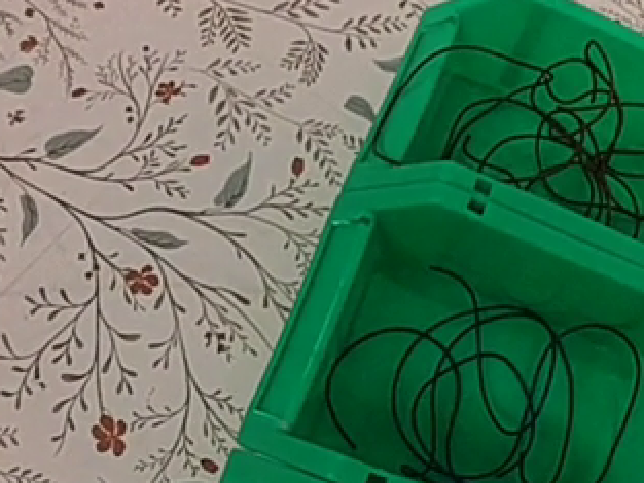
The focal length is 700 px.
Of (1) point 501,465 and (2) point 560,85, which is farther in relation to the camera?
(2) point 560,85

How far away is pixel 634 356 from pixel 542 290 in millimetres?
58

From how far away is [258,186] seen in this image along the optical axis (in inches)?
13.94

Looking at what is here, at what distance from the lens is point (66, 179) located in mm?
352

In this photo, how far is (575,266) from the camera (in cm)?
26.4

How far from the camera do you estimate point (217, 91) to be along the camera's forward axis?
0.372 meters

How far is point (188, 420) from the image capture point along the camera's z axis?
31.3 cm

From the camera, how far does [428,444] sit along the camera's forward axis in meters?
0.309

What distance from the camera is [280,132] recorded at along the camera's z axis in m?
0.365

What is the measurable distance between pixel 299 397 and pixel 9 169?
205 millimetres

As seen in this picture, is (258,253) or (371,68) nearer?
(258,253)

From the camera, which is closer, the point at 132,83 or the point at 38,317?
the point at 38,317

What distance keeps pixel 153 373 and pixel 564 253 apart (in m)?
0.192

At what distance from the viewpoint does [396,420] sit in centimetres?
30.5

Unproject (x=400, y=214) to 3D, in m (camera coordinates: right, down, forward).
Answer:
(0.032, -0.011, 0.289)

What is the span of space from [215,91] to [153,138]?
42 mm

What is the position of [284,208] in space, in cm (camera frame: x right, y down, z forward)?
(-1.8, -1.6, 35.0)
